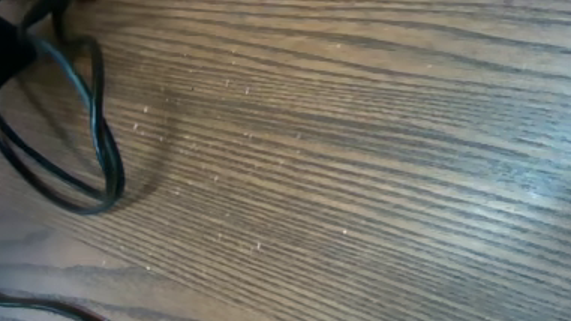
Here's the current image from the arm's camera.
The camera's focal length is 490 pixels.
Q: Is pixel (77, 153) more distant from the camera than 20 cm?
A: yep
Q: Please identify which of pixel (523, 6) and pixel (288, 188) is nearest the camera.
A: pixel (523, 6)
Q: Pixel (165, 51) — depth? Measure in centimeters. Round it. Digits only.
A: 26
